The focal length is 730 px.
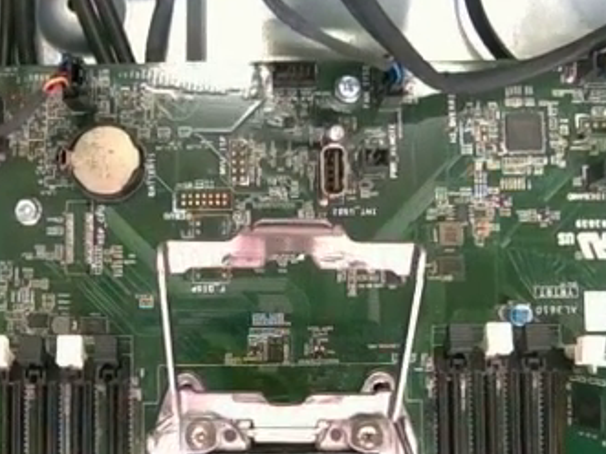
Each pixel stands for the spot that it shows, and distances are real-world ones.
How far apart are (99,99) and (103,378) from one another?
0.268 feet

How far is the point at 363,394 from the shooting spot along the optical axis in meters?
0.205

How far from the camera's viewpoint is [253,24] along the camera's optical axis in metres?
0.233

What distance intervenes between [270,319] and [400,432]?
0.159 feet

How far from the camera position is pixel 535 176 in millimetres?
219

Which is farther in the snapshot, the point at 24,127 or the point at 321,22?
the point at 321,22

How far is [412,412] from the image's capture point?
0.681 feet

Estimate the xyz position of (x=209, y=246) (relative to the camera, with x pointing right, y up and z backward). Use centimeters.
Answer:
(-2.7, -0.6, -20.7)

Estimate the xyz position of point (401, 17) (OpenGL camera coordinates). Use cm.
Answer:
(3.1, 6.6, -23.6)

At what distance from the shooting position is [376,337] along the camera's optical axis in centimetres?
21.0

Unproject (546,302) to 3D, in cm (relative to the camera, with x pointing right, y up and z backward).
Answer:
(7.0, -2.2, -21.4)

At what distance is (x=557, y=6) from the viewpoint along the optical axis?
239 mm

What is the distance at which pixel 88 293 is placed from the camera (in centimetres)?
20.7

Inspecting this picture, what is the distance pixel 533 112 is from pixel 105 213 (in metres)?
0.130

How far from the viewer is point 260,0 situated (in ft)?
0.768

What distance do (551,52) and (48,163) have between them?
0.150 m

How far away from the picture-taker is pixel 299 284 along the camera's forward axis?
211 mm

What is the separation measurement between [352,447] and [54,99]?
0.436ft

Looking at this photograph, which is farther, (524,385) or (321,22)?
(321,22)

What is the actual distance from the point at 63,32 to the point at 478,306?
6.11 inches
